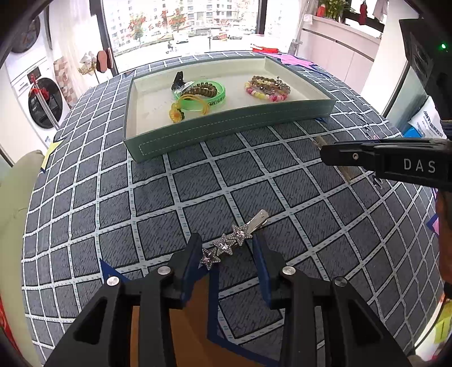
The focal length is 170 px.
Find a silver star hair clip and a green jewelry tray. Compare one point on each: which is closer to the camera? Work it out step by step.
Silver star hair clip: pixel (222, 246), depth ≈ 12.4 cm
Green jewelry tray: pixel (151, 134), depth ≈ 14.6 cm
Comparison: 12.4 < 14.6
Closer: silver star hair clip
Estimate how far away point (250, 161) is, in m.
0.17
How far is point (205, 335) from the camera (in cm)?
9.1
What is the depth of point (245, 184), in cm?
15.6
